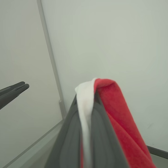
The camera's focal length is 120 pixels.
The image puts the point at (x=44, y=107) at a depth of 744 mm.
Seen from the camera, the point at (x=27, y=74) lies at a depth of 643 mm.
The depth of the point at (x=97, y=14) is 539 mm.
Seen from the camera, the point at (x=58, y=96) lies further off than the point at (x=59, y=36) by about 108 mm.
